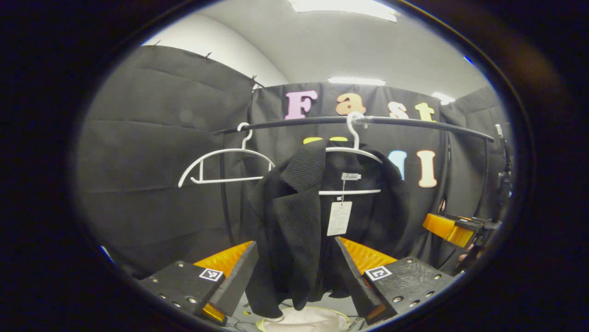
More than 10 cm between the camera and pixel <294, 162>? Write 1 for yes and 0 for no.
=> 1
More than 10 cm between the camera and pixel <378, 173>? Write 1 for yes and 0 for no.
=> 1
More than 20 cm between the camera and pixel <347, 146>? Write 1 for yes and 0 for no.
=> 1
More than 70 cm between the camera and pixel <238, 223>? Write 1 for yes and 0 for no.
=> 1
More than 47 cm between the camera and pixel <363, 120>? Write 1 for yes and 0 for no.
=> 0
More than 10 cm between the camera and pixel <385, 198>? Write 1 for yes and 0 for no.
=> 1
